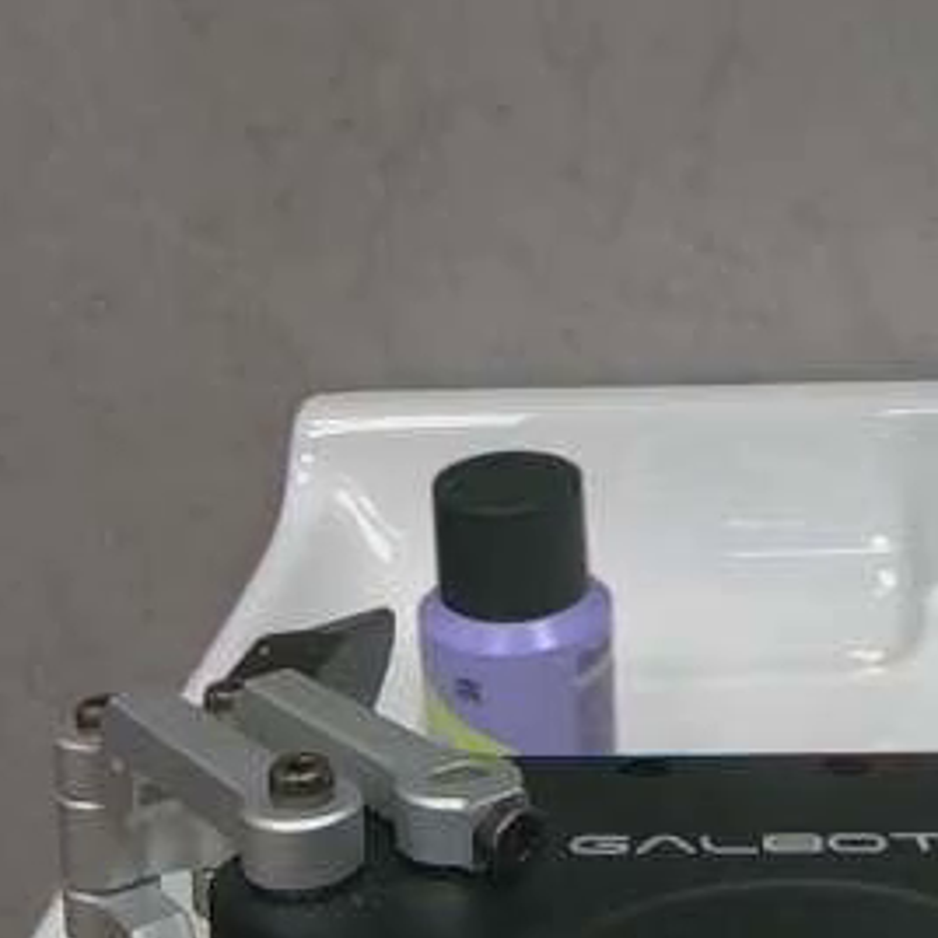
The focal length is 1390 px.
Q1. With the gripper opened to 0.7 inches, will the black cap fit between the fingers? Yes or no?
A1. no

